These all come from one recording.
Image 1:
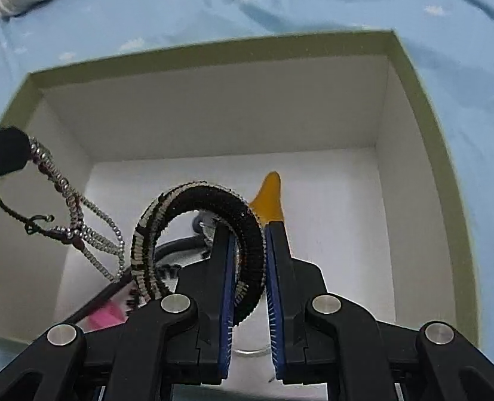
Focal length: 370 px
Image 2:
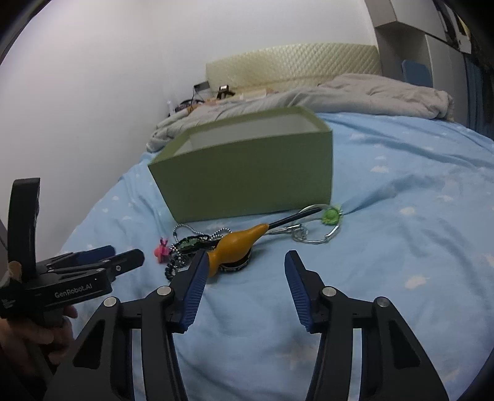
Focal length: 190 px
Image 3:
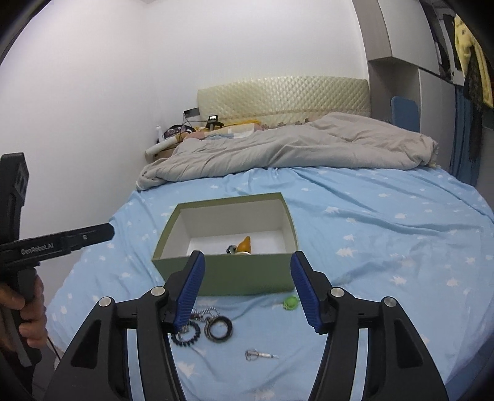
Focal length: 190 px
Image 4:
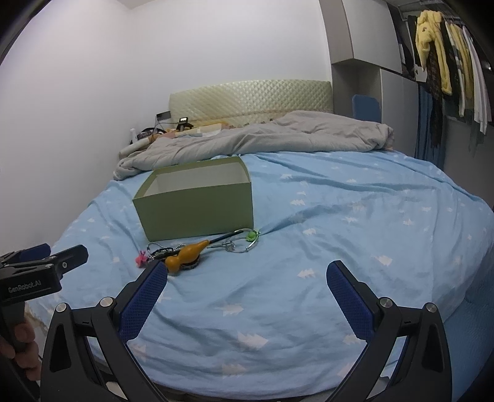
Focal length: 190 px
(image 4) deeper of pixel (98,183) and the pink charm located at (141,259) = pixel (98,183)
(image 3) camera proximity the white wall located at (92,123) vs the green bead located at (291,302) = the green bead
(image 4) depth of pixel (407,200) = 39.6 cm
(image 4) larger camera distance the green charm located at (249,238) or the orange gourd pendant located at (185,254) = the green charm
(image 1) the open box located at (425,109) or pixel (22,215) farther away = pixel (22,215)
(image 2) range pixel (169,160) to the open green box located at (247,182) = 10.4 cm
